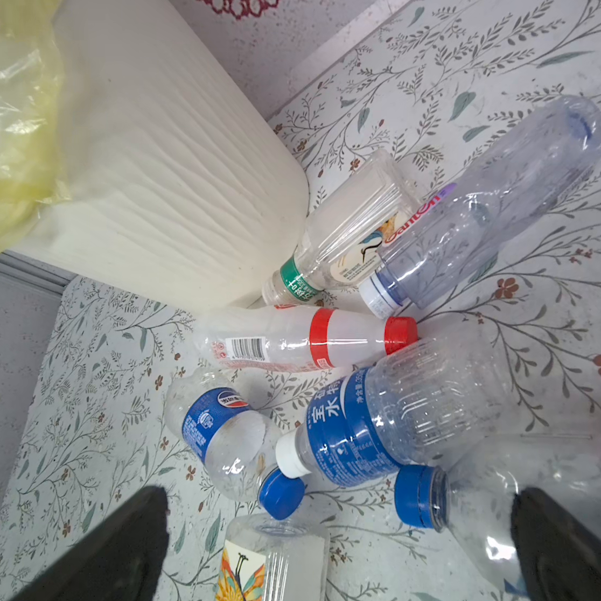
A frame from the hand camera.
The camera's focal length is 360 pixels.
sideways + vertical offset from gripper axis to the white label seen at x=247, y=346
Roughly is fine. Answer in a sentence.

Move 3 inches to the left and 3 inches down.

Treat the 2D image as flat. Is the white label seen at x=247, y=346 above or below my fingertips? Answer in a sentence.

The white label seen at x=247, y=346 appears above the fingertips in the 2D image.

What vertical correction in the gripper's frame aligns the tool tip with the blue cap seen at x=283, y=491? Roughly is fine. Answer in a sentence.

The gripper's vertical error to the blue cap seen at x=283, y=491, expressed in its own frame, is 6 inches down.

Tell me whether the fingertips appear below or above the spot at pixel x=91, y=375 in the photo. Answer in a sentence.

In the photo, the fingertips are below the spot at pixel x=91, y=375.

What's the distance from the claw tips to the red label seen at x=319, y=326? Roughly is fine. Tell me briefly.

7 inches from the fingertips.

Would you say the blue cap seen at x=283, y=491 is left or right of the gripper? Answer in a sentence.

It's left for the blue cap seen at x=283, y=491.

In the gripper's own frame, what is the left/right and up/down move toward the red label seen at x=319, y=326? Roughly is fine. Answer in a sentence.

The sideways and vertical offset from the gripper's axis to the red label seen at x=319, y=326 is 1 inch to the left and 2 inches down.

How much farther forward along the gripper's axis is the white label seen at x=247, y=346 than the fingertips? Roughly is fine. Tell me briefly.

The white label seen at x=247, y=346: 8 inches.

